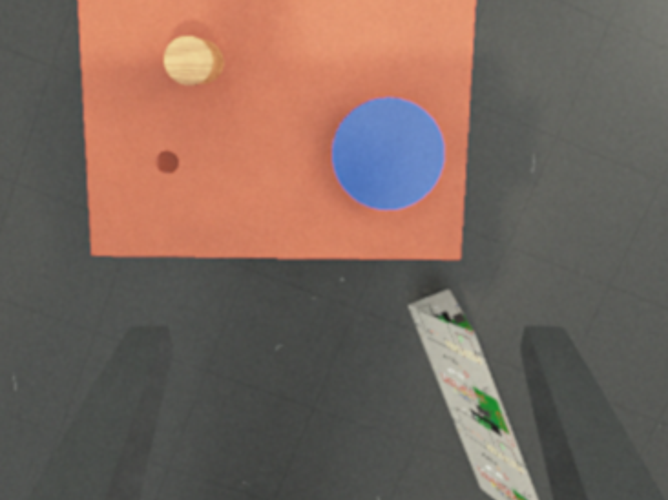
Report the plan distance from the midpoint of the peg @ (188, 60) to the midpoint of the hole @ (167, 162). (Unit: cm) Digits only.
4.9
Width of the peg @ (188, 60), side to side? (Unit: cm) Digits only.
1.9
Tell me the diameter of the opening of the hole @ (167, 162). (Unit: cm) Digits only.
1.1
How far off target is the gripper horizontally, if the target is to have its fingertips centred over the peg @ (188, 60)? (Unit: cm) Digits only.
7.8
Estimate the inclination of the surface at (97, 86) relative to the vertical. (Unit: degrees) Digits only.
90
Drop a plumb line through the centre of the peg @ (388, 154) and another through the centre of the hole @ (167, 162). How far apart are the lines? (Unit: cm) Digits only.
10.1
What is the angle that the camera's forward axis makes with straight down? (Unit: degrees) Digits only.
16
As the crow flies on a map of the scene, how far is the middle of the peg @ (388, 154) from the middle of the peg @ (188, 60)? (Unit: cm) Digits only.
9.3
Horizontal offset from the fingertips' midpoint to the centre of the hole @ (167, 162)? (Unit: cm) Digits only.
7.6
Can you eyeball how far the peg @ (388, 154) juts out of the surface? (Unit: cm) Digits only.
0.8
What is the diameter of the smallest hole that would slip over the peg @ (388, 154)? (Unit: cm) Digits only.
5.1
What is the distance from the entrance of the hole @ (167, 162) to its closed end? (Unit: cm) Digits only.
0.6
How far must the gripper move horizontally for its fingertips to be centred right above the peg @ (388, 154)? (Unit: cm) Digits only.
2.8
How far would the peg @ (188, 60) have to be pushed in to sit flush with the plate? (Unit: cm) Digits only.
3.0
